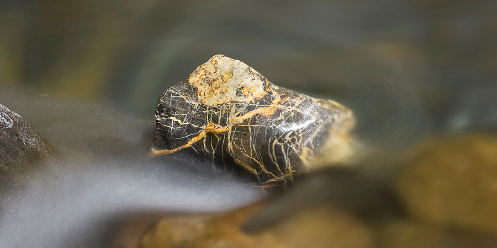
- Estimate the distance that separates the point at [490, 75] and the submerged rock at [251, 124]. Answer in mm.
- About 161 millimetres
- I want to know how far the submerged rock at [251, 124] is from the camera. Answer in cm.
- About 29 centimetres
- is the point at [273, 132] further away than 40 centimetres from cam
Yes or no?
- No
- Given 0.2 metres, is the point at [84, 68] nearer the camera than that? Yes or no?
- No
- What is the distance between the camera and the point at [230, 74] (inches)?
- About 12 inches
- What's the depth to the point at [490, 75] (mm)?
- About 283 millimetres
